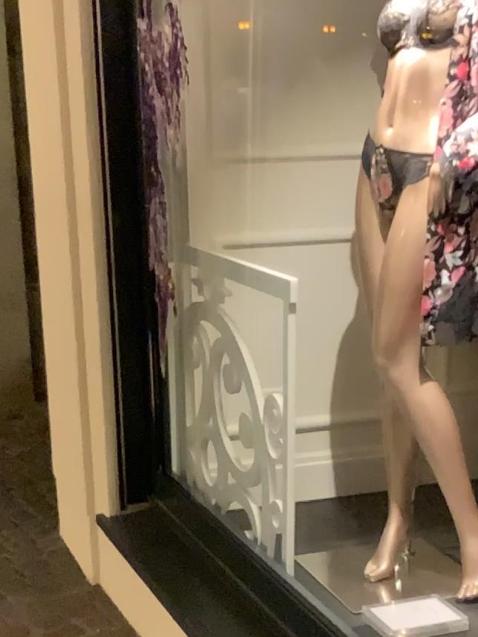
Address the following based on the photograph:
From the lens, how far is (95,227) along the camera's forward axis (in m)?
3.37

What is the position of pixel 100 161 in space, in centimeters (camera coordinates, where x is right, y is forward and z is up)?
(-38, 334, 43)

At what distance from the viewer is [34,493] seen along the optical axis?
4.52 metres

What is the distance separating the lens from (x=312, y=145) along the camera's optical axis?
134 inches

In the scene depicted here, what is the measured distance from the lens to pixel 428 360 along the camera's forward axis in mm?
3424

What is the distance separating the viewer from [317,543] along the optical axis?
12.7 feet

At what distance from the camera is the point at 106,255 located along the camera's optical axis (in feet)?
11.1

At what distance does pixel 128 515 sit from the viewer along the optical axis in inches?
133

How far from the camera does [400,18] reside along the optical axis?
9.11 feet

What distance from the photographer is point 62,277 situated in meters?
3.51

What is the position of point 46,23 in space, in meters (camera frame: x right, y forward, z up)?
(-0.57, 3.61, 0.87)

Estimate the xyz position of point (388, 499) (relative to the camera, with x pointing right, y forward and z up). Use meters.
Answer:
(0.42, 3.28, -0.51)
